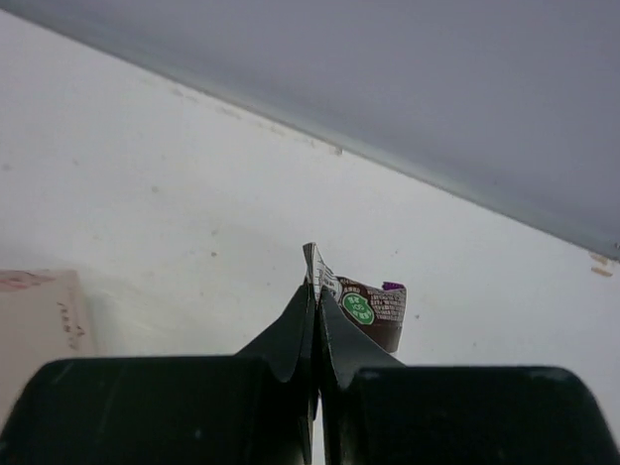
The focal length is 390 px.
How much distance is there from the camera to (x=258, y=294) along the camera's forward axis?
0.437m

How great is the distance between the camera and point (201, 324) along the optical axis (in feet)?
1.355

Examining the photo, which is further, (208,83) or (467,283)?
(208,83)

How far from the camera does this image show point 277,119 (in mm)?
547

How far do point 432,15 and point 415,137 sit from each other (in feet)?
0.556

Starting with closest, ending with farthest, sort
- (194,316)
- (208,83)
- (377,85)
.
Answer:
(194,316) < (377,85) < (208,83)

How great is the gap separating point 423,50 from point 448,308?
299 mm

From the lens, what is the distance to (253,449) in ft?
0.121

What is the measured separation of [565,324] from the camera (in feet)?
1.603

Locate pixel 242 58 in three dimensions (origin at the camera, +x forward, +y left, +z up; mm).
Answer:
(523, 90, 231)

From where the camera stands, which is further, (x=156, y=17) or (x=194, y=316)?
(x=156, y=17)

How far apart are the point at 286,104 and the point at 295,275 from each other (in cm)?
25.3

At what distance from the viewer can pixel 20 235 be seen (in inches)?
16.54

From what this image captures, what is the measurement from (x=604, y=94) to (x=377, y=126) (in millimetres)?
257

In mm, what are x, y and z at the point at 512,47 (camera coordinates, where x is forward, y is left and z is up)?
(388, -204, 187)

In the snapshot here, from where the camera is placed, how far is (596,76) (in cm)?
38.3

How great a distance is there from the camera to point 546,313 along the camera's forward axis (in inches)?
19.28

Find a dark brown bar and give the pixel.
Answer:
(375,310)
